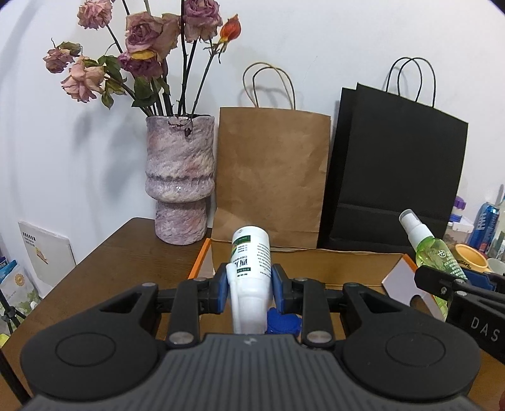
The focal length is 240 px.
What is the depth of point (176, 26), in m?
0.230
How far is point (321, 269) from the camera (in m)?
0.354
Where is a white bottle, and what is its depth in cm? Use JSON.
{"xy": [249, 267], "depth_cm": 13.7}
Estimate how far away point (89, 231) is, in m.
0.615
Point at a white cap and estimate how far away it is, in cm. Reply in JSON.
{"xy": [418, 231], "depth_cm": 16.9}
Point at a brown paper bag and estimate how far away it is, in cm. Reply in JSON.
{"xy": [272, 153], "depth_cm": 40.5}
